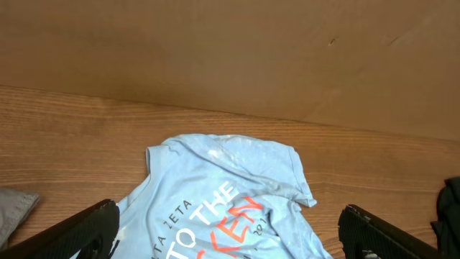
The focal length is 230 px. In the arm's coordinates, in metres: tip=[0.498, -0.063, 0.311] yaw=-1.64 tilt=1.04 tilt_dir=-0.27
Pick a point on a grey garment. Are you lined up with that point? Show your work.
Grey garment: pixel (18, 201)
Where the gripper would land, going straight down: (161, 256)
Gap right in the picture ≈ -0.182 m
Gap up in the picture ≈ 0.052 m
Picture right, in the arm's axes = (cos(yaw), sin(yaw)) = (cos(-1.64), sin(-1.64)) = (-0.069, -0.998)
Picture up, in the arm's axes = (-sin(yaw), cos(yaw)) = (0.998, -0.069)
Move = gap right × picture right + gap up × picture up = -0.182 × (-0.069, -0.998) + 0.052 × (0.998, -0.069) = (0.064, 0.178) m
New position = tip + move = (0.498, -0.063) + (0.064, 0.178) = (0.562, 0.115) m
Distance to move = √(0.064² + 0.178²) = 0.189 m
Lined up (within 0.02 m)? 0.189 ≥ 0.02, so no
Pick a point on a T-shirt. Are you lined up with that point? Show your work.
T-shirt: pixel (211, 208)
Where the gripper would land, going straight down: (161, 256)
Gap right in the picture ≈ 0.074 m
Gap up in the picture ≈ 0.077 m
Picture right, in the arm's axes = (cos(yaw), sin(yaw)) = (cos(-1.64), sin(-1.64)) = (-0.069, -0.998)
Picture up, in the arm's axes = (-sin(yaw), cos(yaw)) = (0.998, -0.069)
Move = gap right × picture right + gap up × picture up = 0.074 × (-0.069, -0.998) + 0.077 × (0.998, -0.069) = (0.072, -0.079) m
New position = tip + move = (0.498, -0.063) + (0.072, -0.079) = (0.570, -0.142) m
Distance to move = √(0.072² + (-0.079)²) = 0.107 m
Lined up (within 0.02 m)? 0.107 ≥ 0.02, so no
